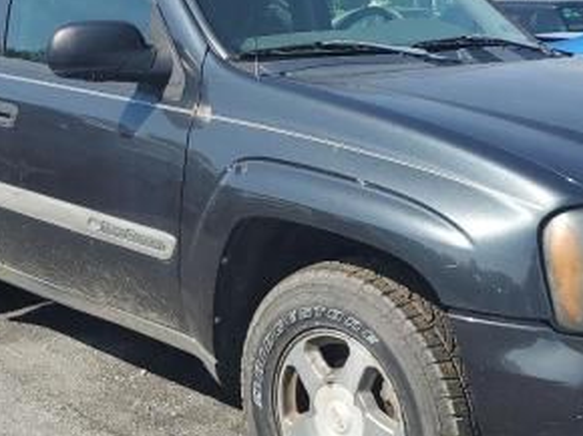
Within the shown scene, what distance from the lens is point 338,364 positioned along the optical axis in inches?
120

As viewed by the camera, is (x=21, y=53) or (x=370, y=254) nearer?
(x=370, y=254)

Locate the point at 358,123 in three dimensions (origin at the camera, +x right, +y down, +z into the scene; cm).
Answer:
(18, -25, 285)

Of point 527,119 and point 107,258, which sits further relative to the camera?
point 107,258

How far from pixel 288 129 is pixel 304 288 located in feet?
1.45

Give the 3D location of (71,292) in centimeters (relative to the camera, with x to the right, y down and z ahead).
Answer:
(-79, 27, 394)

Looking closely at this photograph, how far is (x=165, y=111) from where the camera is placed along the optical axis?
3.36 meters

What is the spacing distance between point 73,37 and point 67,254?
93 cm

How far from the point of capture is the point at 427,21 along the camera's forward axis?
3.91 metres

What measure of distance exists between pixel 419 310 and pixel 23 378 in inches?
89.5

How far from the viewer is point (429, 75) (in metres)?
3.30

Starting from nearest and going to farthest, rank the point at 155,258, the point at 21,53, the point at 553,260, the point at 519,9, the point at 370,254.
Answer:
1. the point at 553,260
2. the point at 370,254
3. the point at 155,258
4. the point at 21,53
5. the point at 519,9

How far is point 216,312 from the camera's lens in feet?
10.8

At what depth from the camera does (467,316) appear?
255 centimetres

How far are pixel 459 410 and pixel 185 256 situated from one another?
1060 mm

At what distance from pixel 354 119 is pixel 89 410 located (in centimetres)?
183

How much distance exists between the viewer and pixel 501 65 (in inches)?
141

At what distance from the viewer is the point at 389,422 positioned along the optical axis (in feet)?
9.28

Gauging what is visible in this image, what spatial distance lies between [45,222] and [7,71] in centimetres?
61

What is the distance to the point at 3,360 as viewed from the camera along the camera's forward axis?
466 centimetres

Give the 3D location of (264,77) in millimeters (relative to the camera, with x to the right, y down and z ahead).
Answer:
(-79, -413, 3180)

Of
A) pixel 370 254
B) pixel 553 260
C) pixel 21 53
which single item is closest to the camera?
pixel 553 260

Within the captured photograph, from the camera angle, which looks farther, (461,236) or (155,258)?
(155,258)
